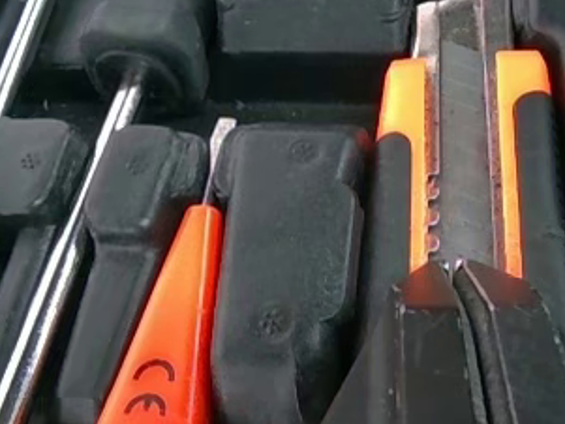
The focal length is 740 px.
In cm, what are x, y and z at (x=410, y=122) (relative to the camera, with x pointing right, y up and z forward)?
(2.1, 1.4, 12.0)

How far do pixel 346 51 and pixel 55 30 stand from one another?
0.057 metres

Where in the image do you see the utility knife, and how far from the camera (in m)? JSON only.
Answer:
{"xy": [464, 152], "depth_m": 0.115}

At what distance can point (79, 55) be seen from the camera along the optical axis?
0.473ft

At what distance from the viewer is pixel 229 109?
0.470ft

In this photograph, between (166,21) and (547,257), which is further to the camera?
(166,21)

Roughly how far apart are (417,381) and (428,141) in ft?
0.190

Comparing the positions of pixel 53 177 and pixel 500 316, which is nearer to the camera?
pixel 500 316

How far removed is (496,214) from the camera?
0.353 ft

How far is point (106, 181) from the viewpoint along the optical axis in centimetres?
11.7

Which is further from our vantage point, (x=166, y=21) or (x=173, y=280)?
(x=166, y=21)

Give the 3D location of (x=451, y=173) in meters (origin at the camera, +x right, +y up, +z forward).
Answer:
(0.026, 0.006, 0.113)

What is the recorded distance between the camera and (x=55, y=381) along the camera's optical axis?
0.371 ft

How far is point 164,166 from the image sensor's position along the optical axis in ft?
0.387

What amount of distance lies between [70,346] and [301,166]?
1.64 inches

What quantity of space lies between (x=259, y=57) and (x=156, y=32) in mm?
18

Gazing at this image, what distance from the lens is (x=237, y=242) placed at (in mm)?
108

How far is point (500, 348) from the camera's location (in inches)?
2.93
